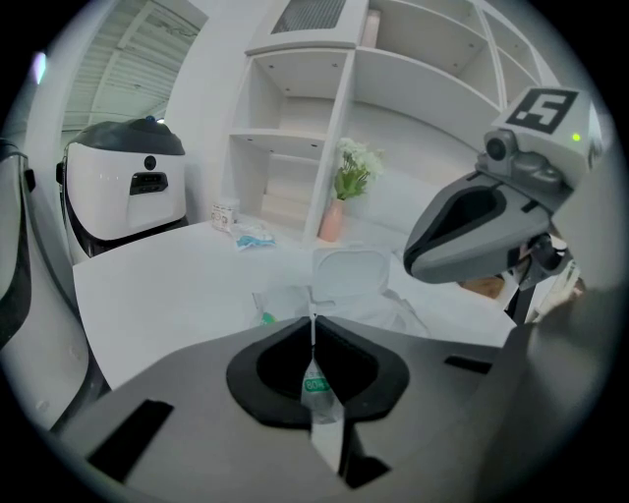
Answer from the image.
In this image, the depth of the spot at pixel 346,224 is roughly 20.7 inches.
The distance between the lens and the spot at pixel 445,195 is 4.0 inches.
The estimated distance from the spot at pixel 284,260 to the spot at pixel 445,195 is 10.0 inches.
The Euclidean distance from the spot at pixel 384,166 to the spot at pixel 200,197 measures 34.8 inches.
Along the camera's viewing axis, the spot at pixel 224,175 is 13.4 inches out.
